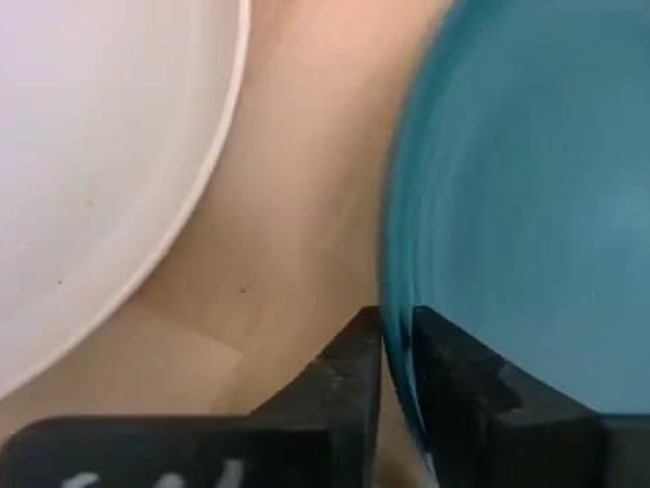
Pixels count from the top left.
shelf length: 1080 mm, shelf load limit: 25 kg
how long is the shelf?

the shelf is 1080 mm long.

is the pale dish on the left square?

no, the pale dish on the left has a curved, round edge.

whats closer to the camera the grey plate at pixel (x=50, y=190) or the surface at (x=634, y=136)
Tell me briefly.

Going with the grey plate at pixel (x=50, y=190).

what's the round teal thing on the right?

a plate or shallow dish

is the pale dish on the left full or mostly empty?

mostly empty, just a few specks

